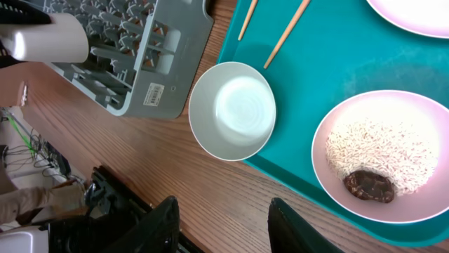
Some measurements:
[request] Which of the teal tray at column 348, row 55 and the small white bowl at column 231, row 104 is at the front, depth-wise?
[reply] the teal tray
